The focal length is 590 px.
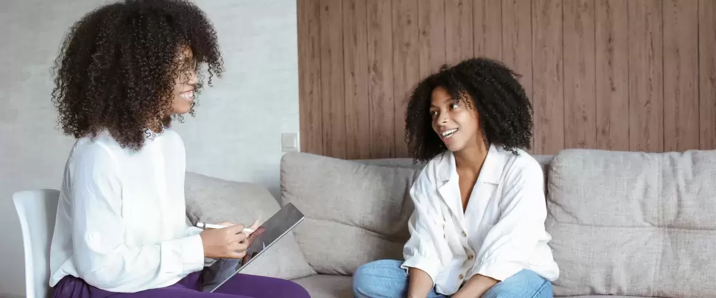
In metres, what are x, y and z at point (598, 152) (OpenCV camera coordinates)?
(0.74, 0.01, 1.80)

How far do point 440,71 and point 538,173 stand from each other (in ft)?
1.37

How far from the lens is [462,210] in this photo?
5.44ft

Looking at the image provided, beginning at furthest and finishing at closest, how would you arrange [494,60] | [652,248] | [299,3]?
[299,3], [494,60], [652,248]

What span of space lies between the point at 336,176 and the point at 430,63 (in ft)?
2.01

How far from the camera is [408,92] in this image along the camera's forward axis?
223 centimetres

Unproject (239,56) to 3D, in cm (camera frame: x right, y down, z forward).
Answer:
(-53, -42, 263)

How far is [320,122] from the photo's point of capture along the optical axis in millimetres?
2533

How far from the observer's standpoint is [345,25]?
2457mm

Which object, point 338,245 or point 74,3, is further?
point 74,3

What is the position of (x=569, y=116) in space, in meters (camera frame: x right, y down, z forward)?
(0.77, -0.12, 2.13)

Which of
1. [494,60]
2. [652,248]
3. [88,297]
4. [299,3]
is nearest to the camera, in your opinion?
[88,297]

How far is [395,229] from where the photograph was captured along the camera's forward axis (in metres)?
1.95

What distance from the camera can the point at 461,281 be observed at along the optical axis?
1582mm

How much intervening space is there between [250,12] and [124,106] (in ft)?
5.10

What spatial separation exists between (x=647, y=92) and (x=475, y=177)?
0.79 metres

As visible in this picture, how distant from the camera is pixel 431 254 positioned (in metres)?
1.62

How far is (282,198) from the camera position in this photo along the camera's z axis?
2.15 metres

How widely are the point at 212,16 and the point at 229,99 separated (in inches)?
15.3

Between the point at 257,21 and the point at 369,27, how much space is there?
1.74ft

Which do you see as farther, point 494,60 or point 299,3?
point 299,3

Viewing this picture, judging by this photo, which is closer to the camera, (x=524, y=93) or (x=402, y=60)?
(x=524, y=93)

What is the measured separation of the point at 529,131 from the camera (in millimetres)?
1733
